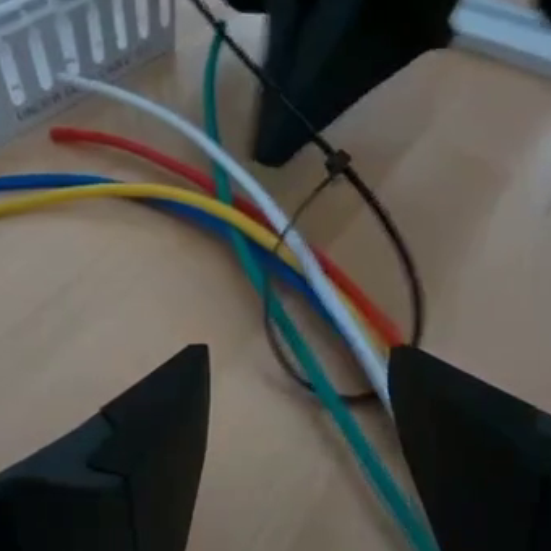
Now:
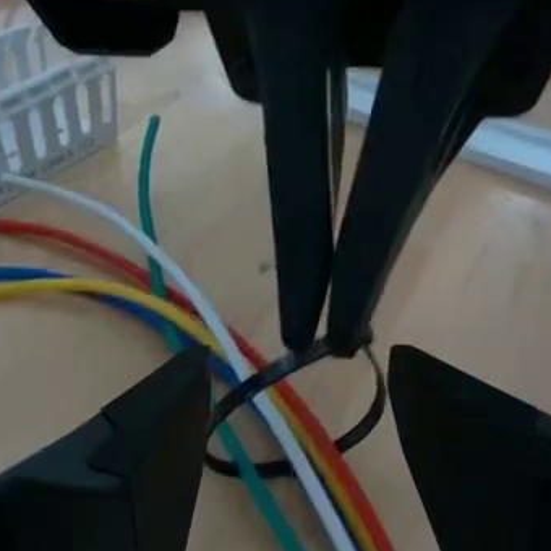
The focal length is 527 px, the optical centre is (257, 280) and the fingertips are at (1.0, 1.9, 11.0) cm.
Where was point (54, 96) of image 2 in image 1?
out of view
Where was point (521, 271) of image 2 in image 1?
out of view
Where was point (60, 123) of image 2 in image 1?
[118, 25]
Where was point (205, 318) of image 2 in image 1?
[272, 224]
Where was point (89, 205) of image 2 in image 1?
[152, 109]
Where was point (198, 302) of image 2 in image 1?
[270, 207]
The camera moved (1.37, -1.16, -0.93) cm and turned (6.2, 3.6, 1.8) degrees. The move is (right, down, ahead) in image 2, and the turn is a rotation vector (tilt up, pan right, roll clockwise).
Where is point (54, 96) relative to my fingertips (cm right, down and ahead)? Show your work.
Same point in image 1: out of view, so can't triangulate
Estimated depth ~ 24.1 cm
Right of the camera = (x - centre x) * depth / focal length = (54 - 257) * 24.1 / 527 = -9.3 cm
Down from the camera = (y - centre y) * depth / focal length = (96 - 280) * 24.1 / 527 = -8.4 cm
Offset = (right, down, depth) - fingertips = (-9.3, -8.4, 24.1) - (1.0, 1.9, 11.0) = (-10.3, -10.3, 13.1) cm
Between the fingers? no
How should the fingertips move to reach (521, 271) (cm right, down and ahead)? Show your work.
Same point in image 1: out of view, so can't triangulate
Estimated depth ~ 24.5 cm
Right of the camera = (x - centre x) * depth / focal length = (521 - 257) * 24.5 / 527 = 12.3 cm
Down from the camera = (y - centre y) * depth / focal length = (271 - 280) * 24.5 / 527 = -0.4 cm
Offset = (right, down, depth) - fingertips = (12.3, -0.4, 24.5) - (1.0, 1.9, 11.0) = (11.3, -2.3, 13.5) cm
Between the fingers? no
